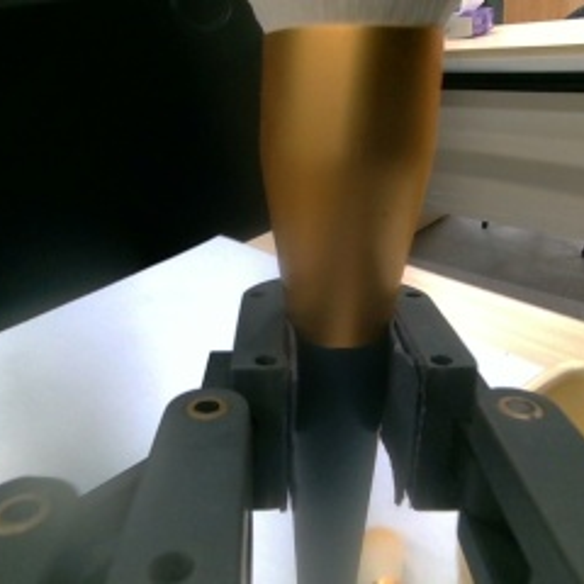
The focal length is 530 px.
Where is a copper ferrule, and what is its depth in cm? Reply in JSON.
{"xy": [351, 74], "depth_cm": 6.6}
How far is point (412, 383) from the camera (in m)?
0.078
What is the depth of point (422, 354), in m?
0.078
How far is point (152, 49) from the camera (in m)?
1.286
